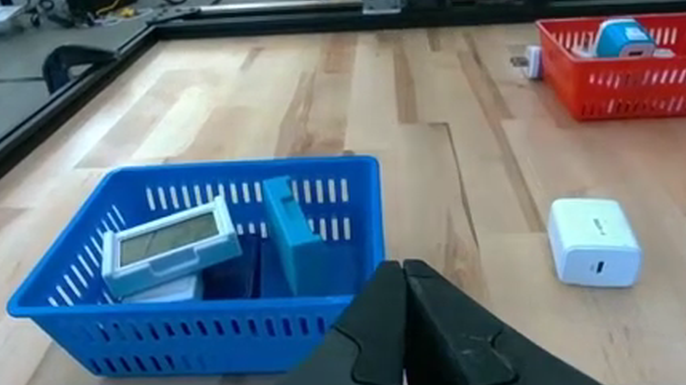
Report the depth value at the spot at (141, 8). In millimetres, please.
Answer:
3902 millimeters
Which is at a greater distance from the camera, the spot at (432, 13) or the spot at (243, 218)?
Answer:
the spot at (432, 13)
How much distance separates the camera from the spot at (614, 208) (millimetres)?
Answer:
283 millimeters
